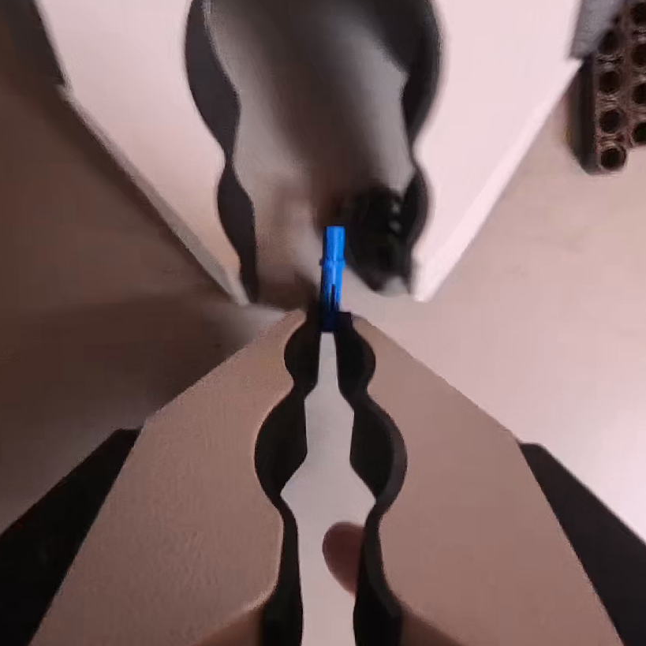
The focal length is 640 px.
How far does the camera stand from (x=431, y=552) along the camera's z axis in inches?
2.94

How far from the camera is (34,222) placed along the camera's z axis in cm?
15.4

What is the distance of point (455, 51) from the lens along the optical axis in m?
0.10

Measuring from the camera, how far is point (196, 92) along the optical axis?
0.10 meters

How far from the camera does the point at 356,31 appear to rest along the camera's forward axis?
0.15 m

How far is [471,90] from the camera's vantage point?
9.9cm

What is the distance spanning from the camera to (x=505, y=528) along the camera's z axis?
7.8cm
